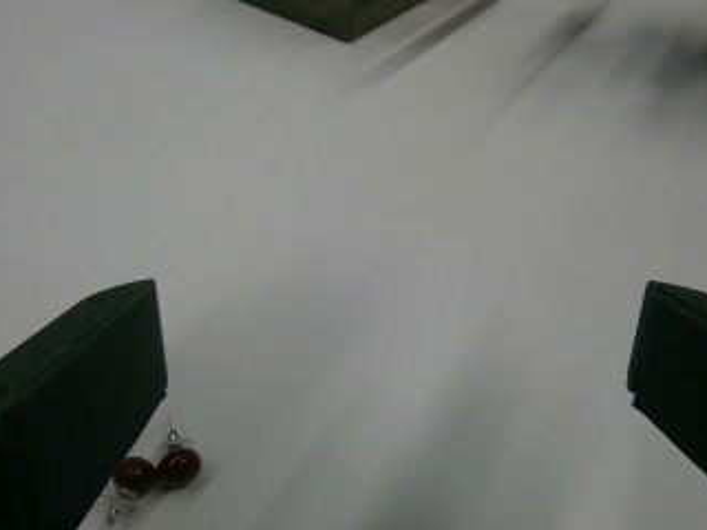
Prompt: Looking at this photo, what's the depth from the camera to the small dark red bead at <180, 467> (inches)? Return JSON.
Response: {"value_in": 5}

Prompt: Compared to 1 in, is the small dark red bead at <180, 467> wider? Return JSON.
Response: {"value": false}

